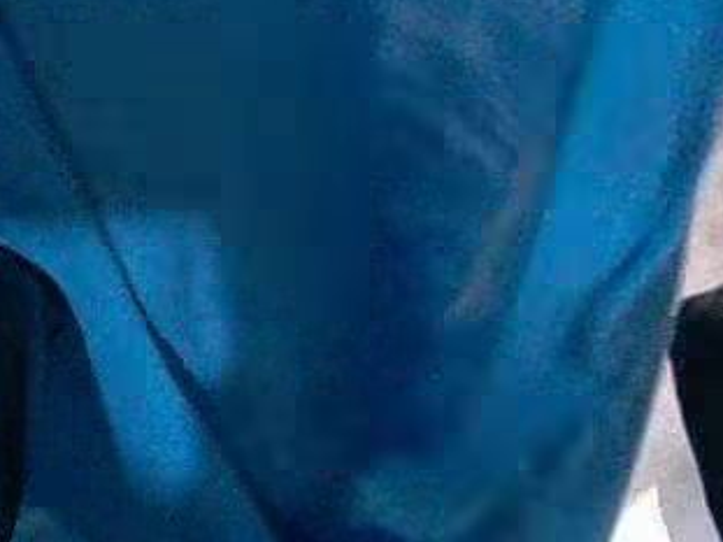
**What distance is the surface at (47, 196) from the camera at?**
3.9 in

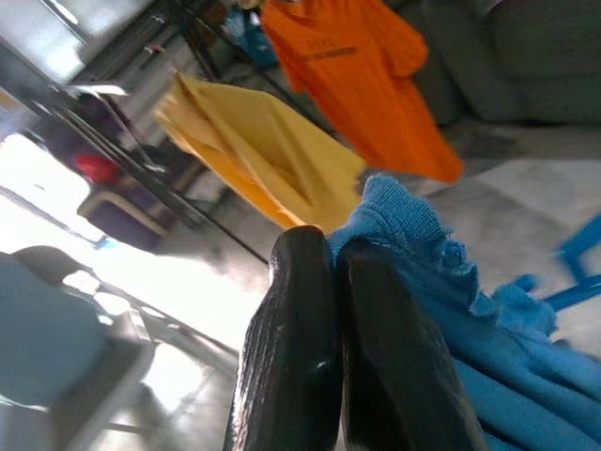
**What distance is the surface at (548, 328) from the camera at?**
5.0 in

